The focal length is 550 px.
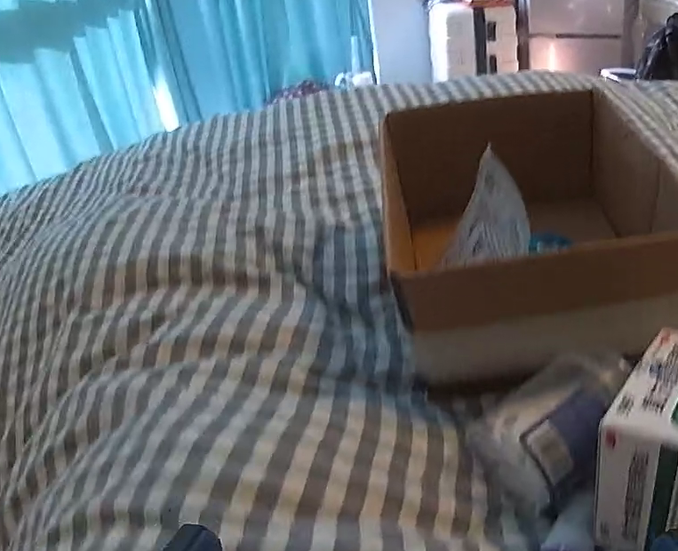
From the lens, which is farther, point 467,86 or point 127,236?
point 467,86

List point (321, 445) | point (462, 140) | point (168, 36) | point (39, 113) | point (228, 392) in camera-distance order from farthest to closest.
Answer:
point (168, 36) → point (39, 113) → point (462, 140) → point (228, 392) → point (321, 445)

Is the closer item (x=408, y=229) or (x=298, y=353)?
(x=298, y=353)

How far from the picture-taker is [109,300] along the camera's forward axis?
16.52 inches

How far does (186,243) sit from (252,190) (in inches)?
5.78

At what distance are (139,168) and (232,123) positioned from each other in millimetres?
141

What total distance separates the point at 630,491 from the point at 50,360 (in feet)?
1.320

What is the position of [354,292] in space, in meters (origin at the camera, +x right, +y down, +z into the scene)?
(0.013, 0.014, 0.441)

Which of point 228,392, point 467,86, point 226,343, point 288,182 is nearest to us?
point 228,392

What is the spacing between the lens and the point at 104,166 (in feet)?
2.501

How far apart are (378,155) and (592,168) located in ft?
0.772

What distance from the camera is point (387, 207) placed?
0.330 meters

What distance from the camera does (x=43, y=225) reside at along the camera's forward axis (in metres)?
0.671

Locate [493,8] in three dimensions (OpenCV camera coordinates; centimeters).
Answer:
(49.3, -97.0, 172.7)

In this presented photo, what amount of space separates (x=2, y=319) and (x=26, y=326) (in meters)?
0.064

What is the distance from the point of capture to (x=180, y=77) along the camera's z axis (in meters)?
2.283

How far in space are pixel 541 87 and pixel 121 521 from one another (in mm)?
694

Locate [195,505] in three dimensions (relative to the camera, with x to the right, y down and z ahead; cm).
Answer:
(-6.3, 9.1, 20.7)

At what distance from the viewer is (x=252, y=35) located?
2.265m

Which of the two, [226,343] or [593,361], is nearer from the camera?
[593,361]

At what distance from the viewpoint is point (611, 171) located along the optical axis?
0.409m

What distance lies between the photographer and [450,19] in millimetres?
1767

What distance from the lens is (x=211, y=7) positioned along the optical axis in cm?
214.5
